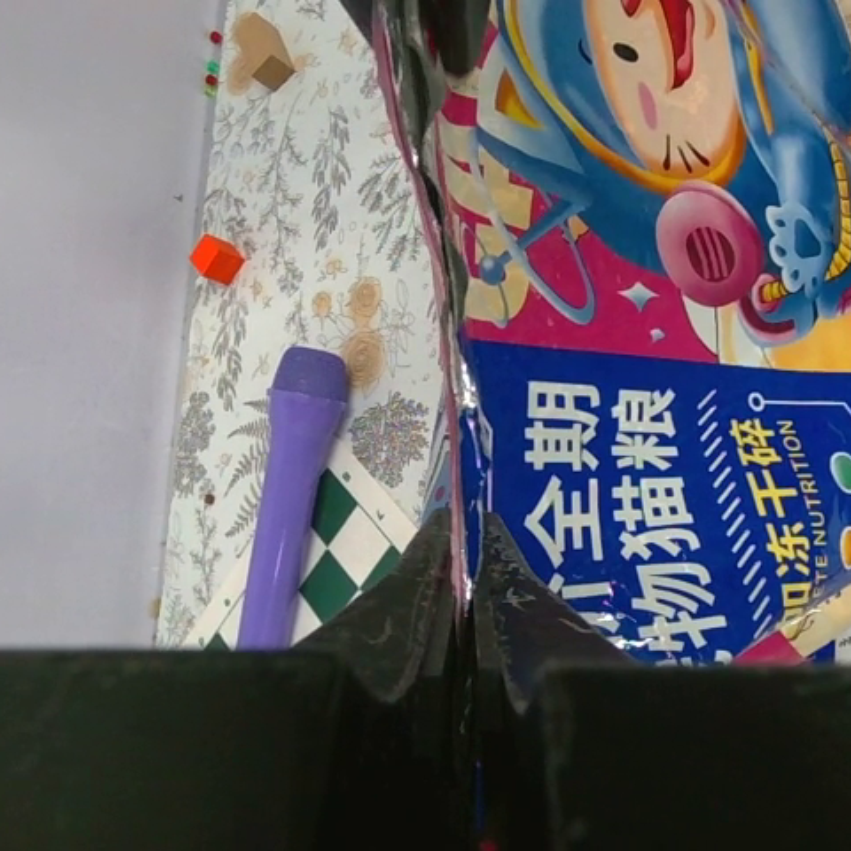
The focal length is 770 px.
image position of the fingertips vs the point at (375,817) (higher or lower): higher
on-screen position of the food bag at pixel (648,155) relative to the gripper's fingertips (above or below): above
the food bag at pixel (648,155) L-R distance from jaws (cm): right: 4
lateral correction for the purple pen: left
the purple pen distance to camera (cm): 47
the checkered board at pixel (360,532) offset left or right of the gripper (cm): left: 7
